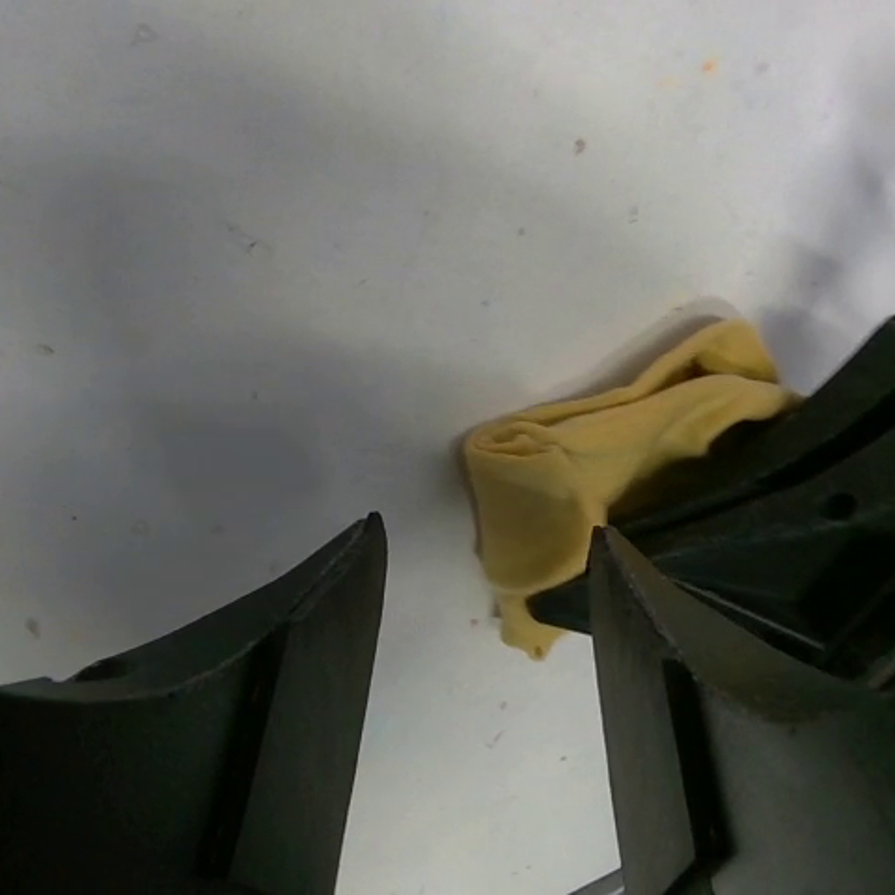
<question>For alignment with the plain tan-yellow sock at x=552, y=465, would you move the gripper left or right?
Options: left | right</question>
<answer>right</answer>
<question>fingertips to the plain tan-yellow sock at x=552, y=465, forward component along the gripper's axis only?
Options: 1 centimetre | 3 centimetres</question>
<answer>3 centimetres</answer>
